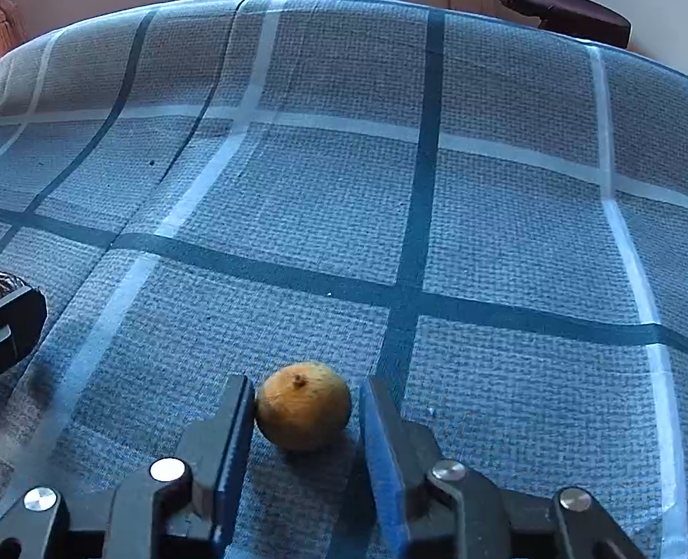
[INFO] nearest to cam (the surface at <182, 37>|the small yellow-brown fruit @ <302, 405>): the small yellow-brown fruit @ <302, 405>
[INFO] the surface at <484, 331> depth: 0.149 metres
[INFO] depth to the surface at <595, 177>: 0.202 metres
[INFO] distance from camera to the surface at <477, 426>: 0.126 metres
